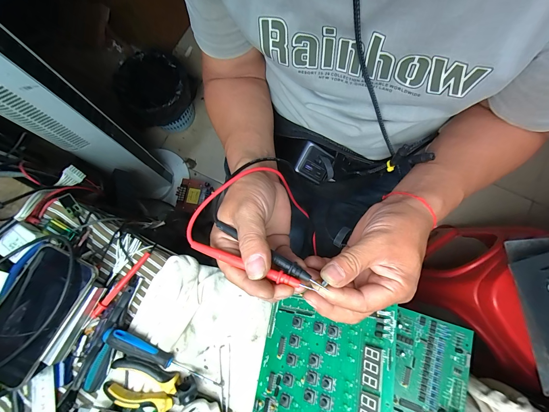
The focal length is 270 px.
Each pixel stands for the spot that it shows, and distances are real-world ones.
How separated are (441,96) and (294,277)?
8.78 inches

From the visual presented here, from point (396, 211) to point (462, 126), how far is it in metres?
0.17

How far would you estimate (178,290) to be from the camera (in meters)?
0.37

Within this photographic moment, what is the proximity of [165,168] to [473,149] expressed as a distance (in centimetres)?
107.0

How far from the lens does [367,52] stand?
25.7cm

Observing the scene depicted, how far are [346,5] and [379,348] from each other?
32.9 cm

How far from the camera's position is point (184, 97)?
0.99 metres

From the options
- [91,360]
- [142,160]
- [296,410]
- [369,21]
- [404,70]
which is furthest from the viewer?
[142,160]

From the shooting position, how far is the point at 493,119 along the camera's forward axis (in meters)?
0.31

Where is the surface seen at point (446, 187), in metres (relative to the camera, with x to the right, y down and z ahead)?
(0.178, -0.019, 0.277)

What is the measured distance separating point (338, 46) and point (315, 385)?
36.7 centimetres

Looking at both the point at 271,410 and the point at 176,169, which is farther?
the point at 176,169

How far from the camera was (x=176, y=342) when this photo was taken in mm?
358

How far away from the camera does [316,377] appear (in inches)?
12.18

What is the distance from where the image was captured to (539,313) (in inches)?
19.89

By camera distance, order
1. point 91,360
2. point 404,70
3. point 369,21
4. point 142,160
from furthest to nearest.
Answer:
1. point 142,160
2. point 91,360
3. point 404,70
4. point 369,21

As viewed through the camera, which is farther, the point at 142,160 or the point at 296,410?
the point at 142,160

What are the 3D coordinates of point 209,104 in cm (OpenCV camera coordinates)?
(-9.4, -14.7, 38.7)

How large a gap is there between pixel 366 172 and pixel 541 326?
0.47 metres

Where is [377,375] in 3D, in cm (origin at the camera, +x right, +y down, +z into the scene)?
(10.6, 17.4, 27.5)

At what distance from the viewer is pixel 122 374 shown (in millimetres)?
355

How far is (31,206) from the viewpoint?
1.288 ft

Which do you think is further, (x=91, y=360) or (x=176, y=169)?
(x=176, y=169)
